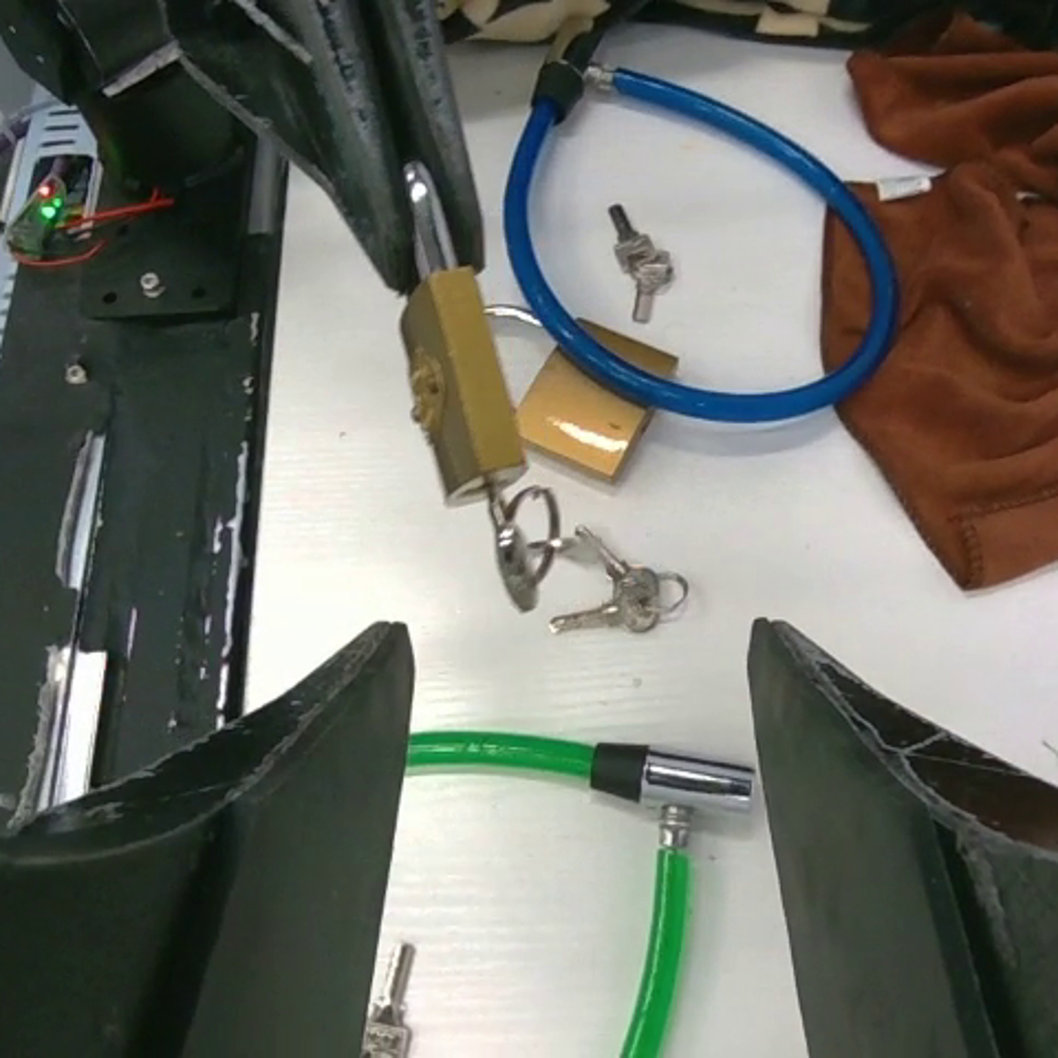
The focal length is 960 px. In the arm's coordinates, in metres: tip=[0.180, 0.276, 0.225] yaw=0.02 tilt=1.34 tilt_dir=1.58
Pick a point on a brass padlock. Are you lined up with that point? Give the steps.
Brass padlock: at (459, 406)
Where the gripper would land if it went straight down: (570, 838)
Error right in the image ≈ -0.018 m
Error up in the image ≈ 0.028 m
Image right, in the arm's axes = (cos(yaw), sin(yaw)) = (cos(0.02), sin(0.02)) = (1.000, 0.020)
Image up, in the arm's axes = (-sin(yaw), cos(yaw)) = (-0.020, 1.000)
Move = error right * image right + error up * image up = -0.018 * (1.000, 0.020) + 0.028 * (-0.020, 1.000) = (-0.019, 0.028) m
Target = tip + move = (0.180, 0.276) + (-0.019, 0.028) = (0.161, 0.304) m
Length of the move = sqrt((-0.019)^2 + 0.028^2) = 0.034 m
Lined up (within 0.02 m)? 0.034 >= 0.02, so no
